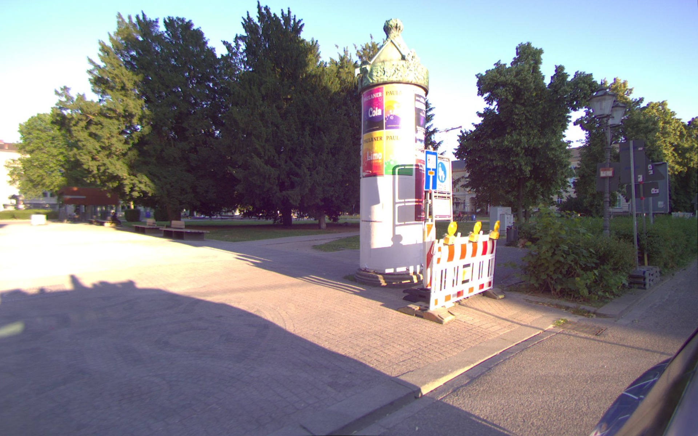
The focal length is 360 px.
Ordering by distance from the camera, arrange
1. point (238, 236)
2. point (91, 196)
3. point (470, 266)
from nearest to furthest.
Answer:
point (470, 266) < point (238, 236) < point (91, 196)

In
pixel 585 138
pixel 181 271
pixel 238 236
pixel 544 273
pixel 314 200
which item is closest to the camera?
pixel 544 273

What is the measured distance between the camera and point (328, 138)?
2052 centimetres

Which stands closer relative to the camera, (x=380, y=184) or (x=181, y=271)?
(x=380, y=184)

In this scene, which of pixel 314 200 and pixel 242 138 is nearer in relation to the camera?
pixel 314 200

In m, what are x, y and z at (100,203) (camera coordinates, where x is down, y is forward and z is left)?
(-1.37, 51.30, 34.69)

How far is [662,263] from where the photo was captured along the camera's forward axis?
878cm

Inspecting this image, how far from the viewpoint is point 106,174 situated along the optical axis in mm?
25385

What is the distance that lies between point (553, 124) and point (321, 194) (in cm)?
1644

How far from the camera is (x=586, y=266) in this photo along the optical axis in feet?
22.7

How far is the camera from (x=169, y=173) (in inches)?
974

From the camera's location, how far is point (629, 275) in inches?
287

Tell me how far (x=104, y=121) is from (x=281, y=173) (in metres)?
12.8

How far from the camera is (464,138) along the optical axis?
27322 mm

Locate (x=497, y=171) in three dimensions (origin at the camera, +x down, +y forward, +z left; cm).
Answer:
(-269, 2370, -1009)

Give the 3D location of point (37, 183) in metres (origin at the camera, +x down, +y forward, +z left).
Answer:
(-5.88, 72.77, 61.82)

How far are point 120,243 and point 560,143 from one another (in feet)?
79.7

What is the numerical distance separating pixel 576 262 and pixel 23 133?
89.8 metres

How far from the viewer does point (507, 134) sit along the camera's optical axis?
78.2 ft

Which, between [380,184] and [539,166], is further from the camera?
[539,166]

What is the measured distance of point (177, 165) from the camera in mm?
25772

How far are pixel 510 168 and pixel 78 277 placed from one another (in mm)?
23434

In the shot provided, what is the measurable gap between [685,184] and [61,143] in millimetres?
113195
